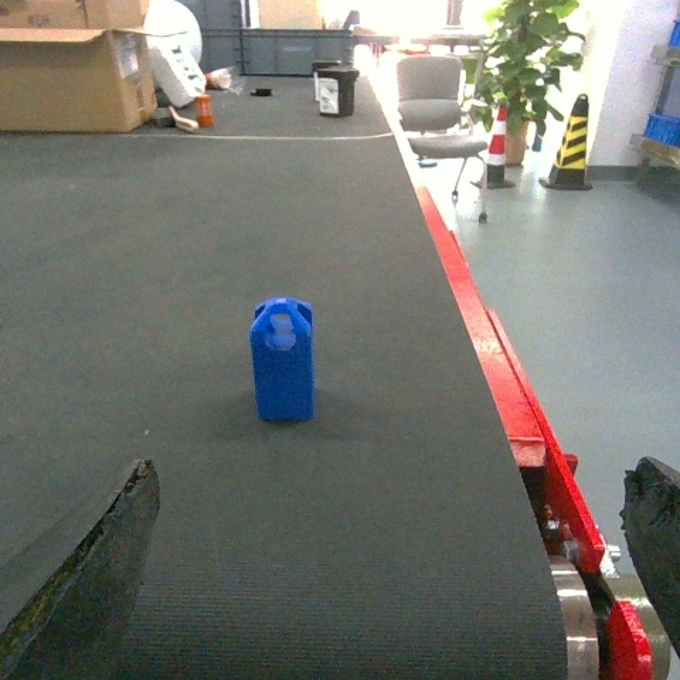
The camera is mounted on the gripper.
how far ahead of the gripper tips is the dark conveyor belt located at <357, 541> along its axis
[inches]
6.9 in.

